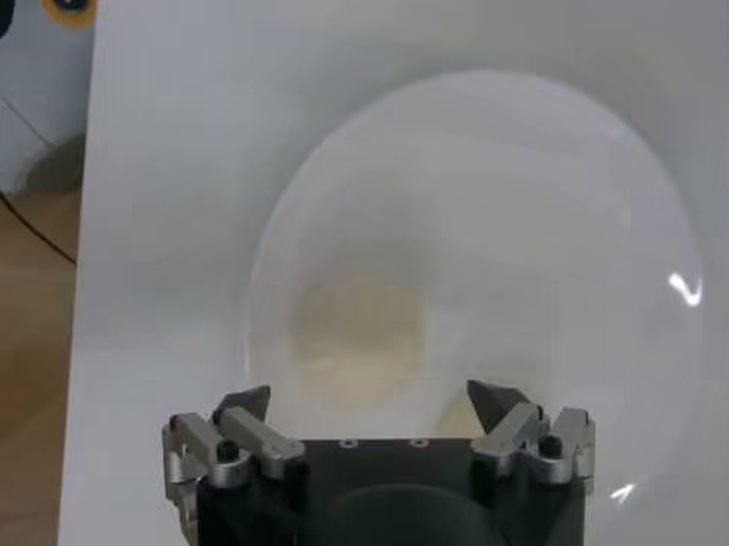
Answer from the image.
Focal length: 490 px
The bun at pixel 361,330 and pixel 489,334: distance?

8.8 cm

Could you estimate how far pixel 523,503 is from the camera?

13.9 cm

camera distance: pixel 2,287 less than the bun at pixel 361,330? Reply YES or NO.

NO

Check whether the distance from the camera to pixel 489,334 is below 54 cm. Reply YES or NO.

YES

